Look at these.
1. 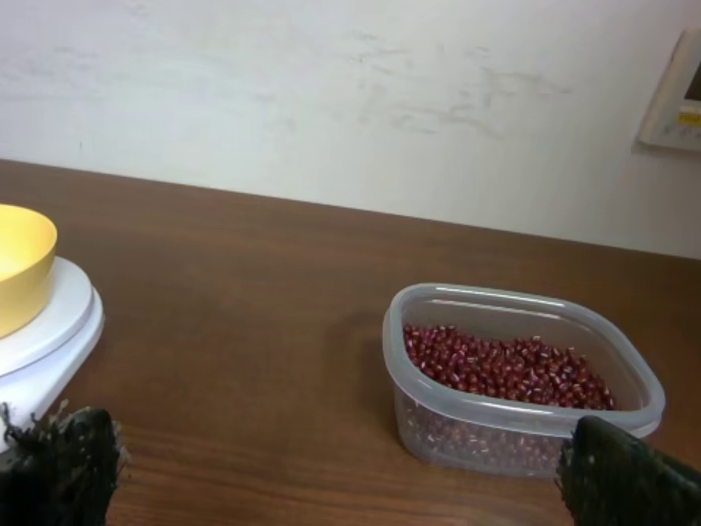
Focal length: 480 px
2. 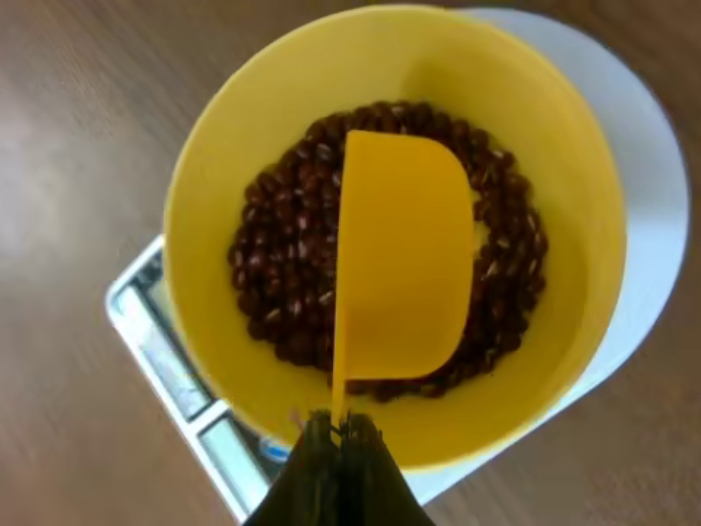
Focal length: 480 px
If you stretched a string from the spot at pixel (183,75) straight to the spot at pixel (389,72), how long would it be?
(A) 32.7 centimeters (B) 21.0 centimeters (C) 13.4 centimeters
C
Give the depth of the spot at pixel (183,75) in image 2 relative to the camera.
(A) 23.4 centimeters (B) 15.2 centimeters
A
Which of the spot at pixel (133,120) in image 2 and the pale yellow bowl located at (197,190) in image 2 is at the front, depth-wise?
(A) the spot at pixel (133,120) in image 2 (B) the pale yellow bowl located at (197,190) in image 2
B
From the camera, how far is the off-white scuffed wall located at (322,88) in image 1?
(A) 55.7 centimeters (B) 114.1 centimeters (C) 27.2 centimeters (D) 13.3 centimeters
A
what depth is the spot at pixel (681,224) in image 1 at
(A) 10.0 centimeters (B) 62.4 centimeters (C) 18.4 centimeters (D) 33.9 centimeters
B
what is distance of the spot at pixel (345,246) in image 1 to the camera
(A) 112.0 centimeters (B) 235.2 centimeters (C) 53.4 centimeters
C
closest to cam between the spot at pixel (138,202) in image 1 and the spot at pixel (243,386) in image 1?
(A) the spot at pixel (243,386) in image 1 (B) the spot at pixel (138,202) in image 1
A
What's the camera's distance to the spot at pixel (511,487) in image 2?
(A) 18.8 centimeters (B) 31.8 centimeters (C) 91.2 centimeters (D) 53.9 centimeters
A
